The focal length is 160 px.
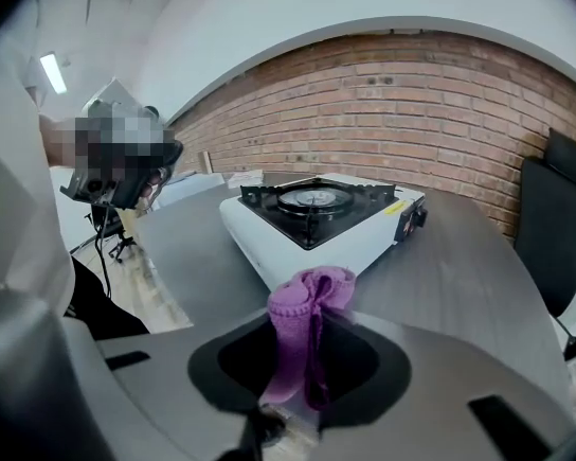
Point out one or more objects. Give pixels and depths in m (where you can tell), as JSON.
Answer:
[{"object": "portable stove", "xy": [323, 210], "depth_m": 0.215}, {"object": "brick wall", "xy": [408, 99], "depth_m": 0.428}, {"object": "black chair", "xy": [567, 227]}, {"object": "cloth", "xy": [308, 327], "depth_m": 0.087}]

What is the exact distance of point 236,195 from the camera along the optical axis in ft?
2.09

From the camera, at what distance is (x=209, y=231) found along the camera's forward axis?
38.8 cm

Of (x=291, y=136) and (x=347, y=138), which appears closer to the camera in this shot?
(x=347, y=138)

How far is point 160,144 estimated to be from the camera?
0.354ft

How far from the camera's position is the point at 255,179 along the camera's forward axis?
0.77m

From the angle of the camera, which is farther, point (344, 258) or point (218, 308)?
point (218, 308)

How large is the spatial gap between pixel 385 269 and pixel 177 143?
11.93 inches

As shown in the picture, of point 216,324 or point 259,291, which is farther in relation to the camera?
point 259,291

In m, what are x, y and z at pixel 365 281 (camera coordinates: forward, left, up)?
(0.203, -0.109, -0.072)

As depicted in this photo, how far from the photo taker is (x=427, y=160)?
49.4 centimetres

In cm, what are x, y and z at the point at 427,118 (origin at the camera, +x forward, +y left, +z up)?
(41.9, -54.6, 45.2)

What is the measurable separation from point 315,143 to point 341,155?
0.521 feet

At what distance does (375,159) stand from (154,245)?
0.88m

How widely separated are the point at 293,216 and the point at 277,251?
0.08 meters

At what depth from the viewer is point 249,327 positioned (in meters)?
0.07

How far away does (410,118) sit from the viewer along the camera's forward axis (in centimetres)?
46.2

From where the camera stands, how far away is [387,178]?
636 mm
